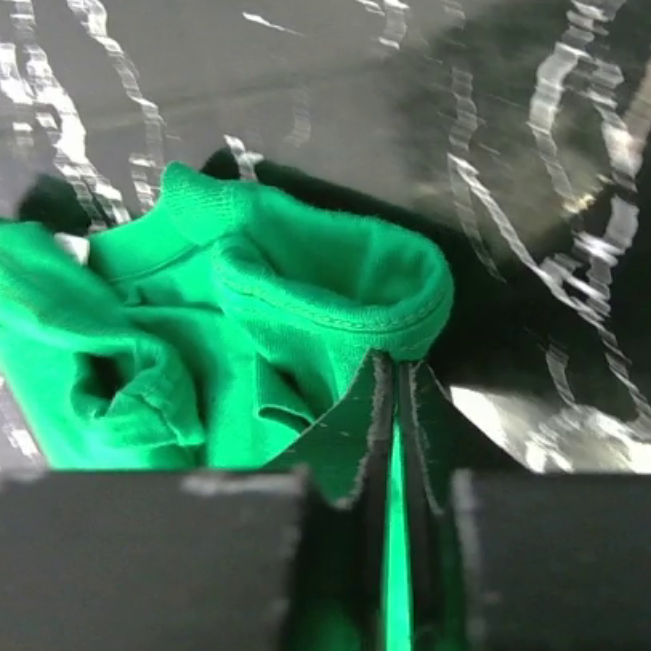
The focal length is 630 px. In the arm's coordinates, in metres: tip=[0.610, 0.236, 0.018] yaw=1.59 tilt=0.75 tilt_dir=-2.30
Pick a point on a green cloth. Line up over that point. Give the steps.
Green cloth: at (222, 355)
Going straight down, the gripper lands at: (408, 355)
Error right in the picture ≈ -0.056 m
Error up in the picture ≈ -0.012 m
Picture right, in the arm's axes = (cos(yaw), sin(yaw)) = (cos(1.59), sin(1.59)) = (-0.019, 1.000)
Picture up, in the arm's axes = (-sin(yaw), cos(yaw)) = (-1.000, -0.019)
Move = error right × picture right + error up × picture up = -0.056 × (-0.019, 1.000) + (-0.012) × (-1.000, -0.019) = (0.013, -0.056) m
Goal = tip + move = (0.610, 0.236) + (0.013, -0.056) = (0.623, 0.180) m
Distance to move = √(0.013² + (-0.056)²) = 0.057 m
Already lined up (within 0.02 m)? 0.057 ≥ 0.02, so no
